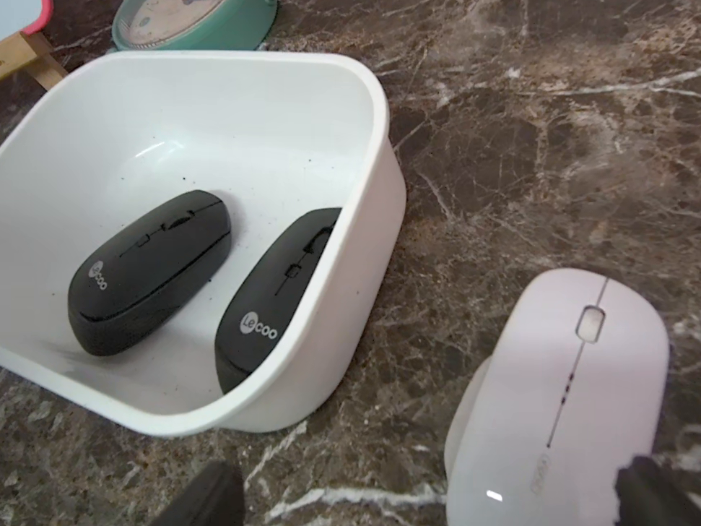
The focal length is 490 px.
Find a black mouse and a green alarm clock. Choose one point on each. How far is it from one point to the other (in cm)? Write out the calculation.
Black mouse: pixel (149, 269), depth ~ 25.1 cm
Green alarm clock: pixel (203, 3), depth ~ 36.9 cm
Gap in the image plane ~ 17.7 cm
Depth gap = 36.9 - 25.1 = 11.8 cm
Straight-line distance = sqrt(gap in the image plane**2 + depth gap**2) = sqrt(17.7**2 + 11.8**2) = 21.3 cm
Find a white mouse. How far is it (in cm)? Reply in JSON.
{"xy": [559, 410], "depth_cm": 16.0}
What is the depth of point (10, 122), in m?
0.441
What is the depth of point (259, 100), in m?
0.271
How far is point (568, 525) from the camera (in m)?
0.148
